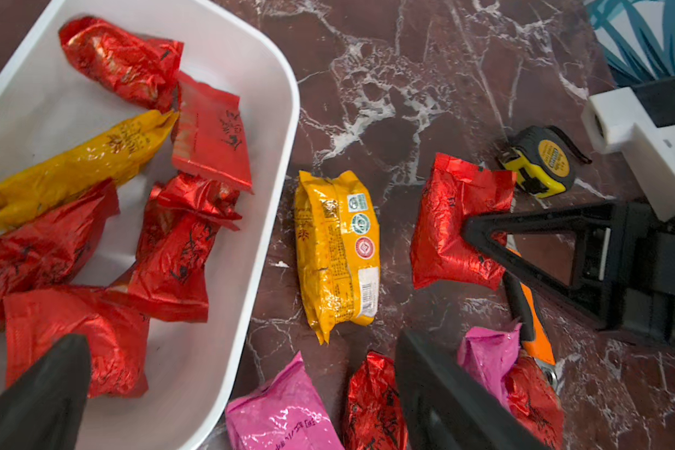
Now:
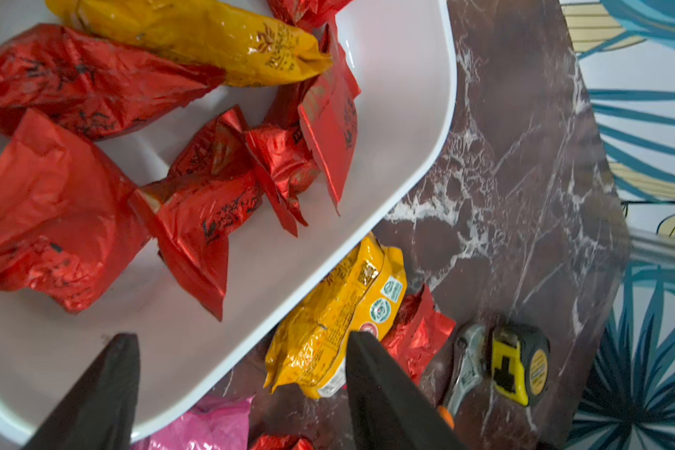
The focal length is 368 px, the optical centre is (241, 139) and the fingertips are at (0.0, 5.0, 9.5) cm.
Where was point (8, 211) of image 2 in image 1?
[32, 359]
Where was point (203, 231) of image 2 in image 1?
[174, 278]
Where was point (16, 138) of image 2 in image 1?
[8, 318]
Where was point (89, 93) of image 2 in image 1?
[41, 259]
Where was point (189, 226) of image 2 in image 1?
[157, 283]
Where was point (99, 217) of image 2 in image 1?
[87, 322]
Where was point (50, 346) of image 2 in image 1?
[147, 428]
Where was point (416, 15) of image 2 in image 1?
[222, 31]
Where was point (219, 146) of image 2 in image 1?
[160, 216]
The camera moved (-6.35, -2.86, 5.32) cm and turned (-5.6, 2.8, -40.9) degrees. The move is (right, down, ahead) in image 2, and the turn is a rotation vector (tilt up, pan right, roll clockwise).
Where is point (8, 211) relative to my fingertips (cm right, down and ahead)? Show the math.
Match in image 1: (32, 359)
Lens distortion: small, but non-square pixels can throw off triangulation
Depth ≈ 10.5 cm
Right of the camera ≈ -6.7 cm
Down from the camera ≈ 1.9 cm
From the fingertips = (right, down, depth) - fingertips = (-6.7, 1.9, 10.5) - (0.0, 5.0, 9.5) = (-6.7, -3.1, 1.0) cm
Between the fingers? no
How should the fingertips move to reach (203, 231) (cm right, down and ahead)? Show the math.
Match in image 1: (174, 278)
Lens distortion: small
With the camera's turn undone = (174, 278) rotated by (5.6, -2.8, 40.9) degrees = (96, 161)
Parallax in x = 96 - 203 = -107 px
Pixels from centre = 96 - 241 = -145 px
Depth = (focal length · move right - pixels from centre · move ahead) / parallax = (368 · (-6.35) - (-145) · 5.32) / (-107) = (-2336.8 - (-771.4)) / (-107) = -1565.4 / (-107) = 14.6 cm
Right of the camera ≈ -1.5 cm
Down from the camera ≈ 3.4 cm
From the fingertips = (right, down, depth) - fingertips = (-1.5, 3.4, 14.6) - (0.0, 5.0, 9.5) = (-1.5, -1.6, 5.1) cm
Between the fingers? no
